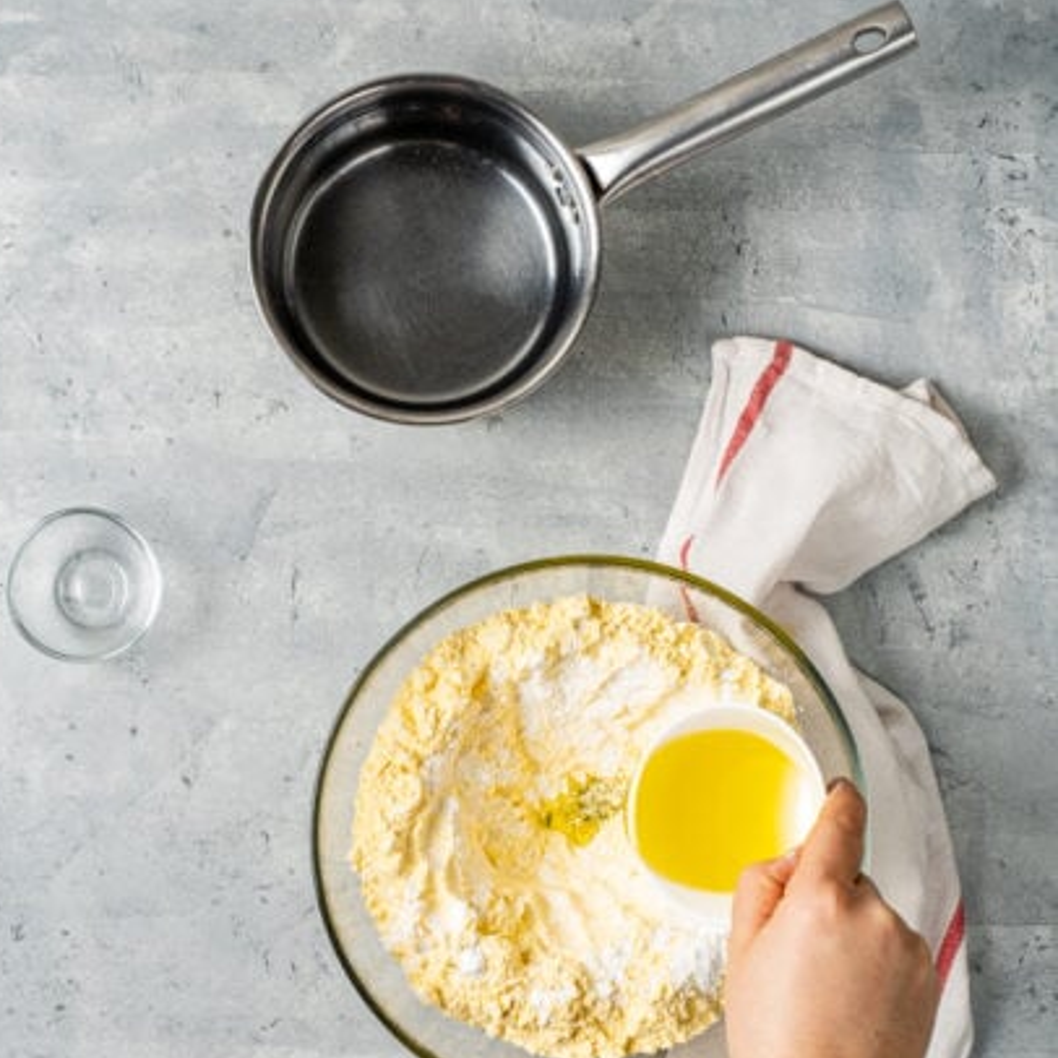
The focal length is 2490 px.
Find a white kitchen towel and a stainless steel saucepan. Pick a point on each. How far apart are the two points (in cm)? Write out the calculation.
White kitchen towel: at (780, 548), depth ≈ 110.5 cm
Stainless steel saucepan: at (480, 222), depth ≈ 112.2 cm
Difference across the image ≈ 19.9 cm
Depth difference = 112.2 - 110.5 = 1.7 cm
Straight-line distance = sqrt(difference across the image^2 + depth difference^2) = sqrt(19.9^2 + 1.7^2) = 20.0 cm
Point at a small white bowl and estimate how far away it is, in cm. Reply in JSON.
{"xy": [751, 725], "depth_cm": 104.7}
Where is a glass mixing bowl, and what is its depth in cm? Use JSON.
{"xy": [340, 811], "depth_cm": 109.2}
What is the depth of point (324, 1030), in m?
1.132
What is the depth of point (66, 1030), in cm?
113.6
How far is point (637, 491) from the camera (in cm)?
113.7
